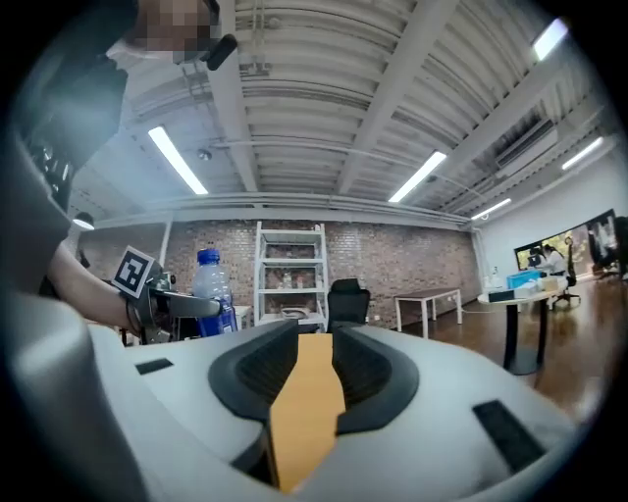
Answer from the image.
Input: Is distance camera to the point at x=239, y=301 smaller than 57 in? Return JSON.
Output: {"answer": false}
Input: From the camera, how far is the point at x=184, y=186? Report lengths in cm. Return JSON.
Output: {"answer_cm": 231.0}
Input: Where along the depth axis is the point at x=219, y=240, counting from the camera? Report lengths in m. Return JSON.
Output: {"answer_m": 2.562}
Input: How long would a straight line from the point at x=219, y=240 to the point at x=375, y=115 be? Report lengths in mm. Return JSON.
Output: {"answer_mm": 3100}
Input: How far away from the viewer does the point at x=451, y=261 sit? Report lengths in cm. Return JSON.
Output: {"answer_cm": 328.2}
